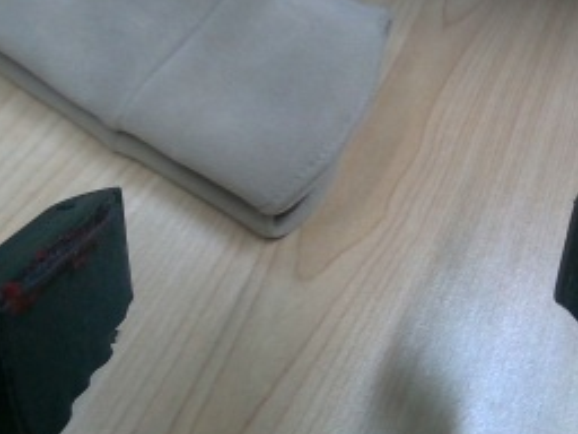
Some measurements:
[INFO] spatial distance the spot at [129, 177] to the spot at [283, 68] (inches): 2.2
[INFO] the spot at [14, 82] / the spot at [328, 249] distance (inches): 4.7
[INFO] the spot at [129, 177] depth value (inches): 5.8
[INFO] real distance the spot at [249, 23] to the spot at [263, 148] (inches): 1.5
